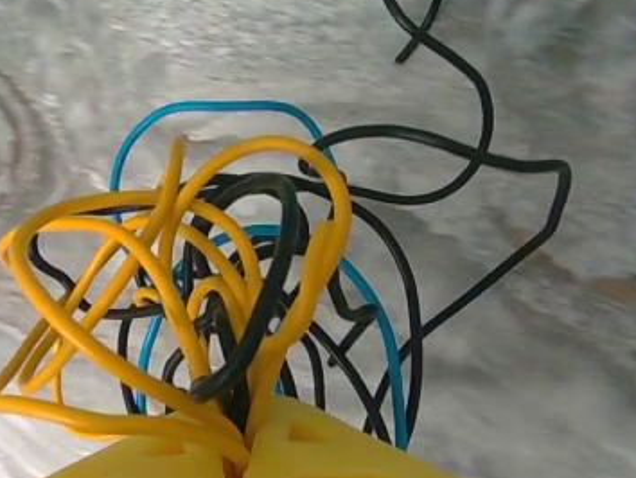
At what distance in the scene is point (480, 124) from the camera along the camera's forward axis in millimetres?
150

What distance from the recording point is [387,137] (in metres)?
0.157

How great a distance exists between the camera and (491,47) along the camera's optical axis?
0.488ft

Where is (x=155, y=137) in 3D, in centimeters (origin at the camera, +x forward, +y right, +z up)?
(18.7, -4.4, 2.8)

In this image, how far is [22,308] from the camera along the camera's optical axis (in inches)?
8.15

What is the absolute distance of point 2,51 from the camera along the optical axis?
0.712 ft

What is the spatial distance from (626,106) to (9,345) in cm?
17.7

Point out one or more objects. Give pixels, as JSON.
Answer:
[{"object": "cables", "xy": [223, 284]}]

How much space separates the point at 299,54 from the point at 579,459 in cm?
10.4

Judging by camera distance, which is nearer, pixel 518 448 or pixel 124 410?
pixel 518 448

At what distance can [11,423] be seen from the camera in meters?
0.207

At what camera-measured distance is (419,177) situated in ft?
0.508

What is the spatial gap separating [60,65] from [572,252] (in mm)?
152

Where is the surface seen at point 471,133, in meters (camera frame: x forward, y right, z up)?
(0.150, 0.032, 0.022)

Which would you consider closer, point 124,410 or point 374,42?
point 374,42

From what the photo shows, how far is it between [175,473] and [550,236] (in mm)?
95

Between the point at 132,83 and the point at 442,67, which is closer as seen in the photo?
the point at 442,67

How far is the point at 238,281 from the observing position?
9.6 cm
